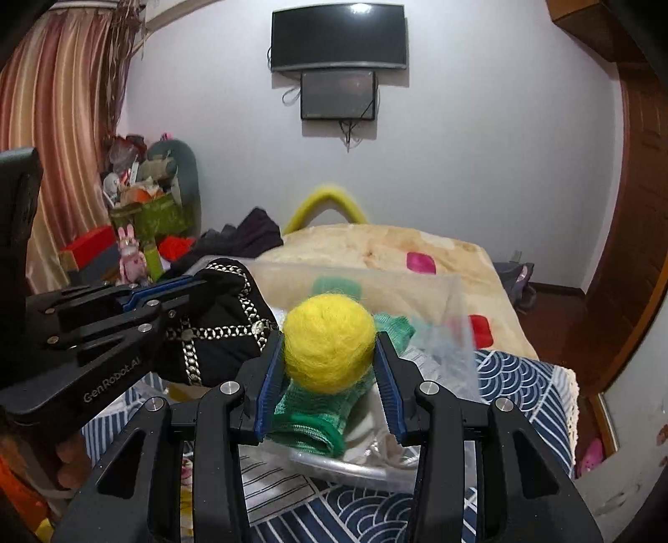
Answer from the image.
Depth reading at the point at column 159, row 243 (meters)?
1.006 m or so.
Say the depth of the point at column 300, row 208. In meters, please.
I'd say 1.499 m.
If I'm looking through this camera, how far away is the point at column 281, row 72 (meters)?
1.091 m, roughly.
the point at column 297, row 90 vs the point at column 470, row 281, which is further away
Farther: the point at column 297, row 90
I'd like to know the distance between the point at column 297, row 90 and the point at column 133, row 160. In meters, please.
About 1.204 m.
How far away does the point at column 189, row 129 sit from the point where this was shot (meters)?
Its depth is about 1.324 m.
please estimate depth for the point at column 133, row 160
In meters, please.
It's 1.277 m away.
